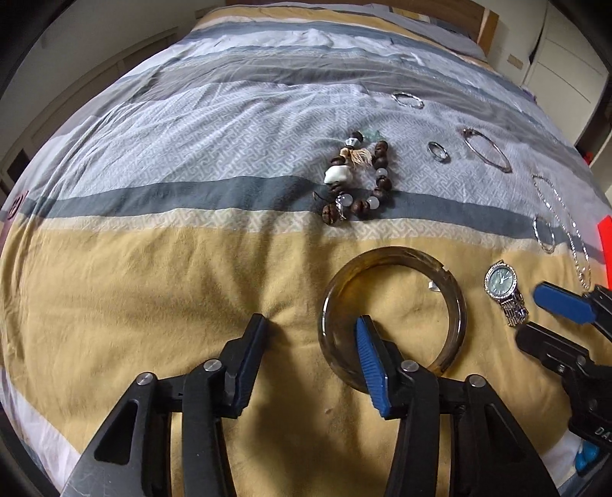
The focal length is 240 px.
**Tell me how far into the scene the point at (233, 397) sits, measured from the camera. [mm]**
~65mm

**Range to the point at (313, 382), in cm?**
~9.0cm

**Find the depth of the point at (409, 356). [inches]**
~3.8in

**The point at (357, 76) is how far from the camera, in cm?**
~24.2cm

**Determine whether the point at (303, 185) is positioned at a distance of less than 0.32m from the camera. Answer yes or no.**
yes

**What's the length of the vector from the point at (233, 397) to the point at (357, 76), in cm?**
~35.3cm

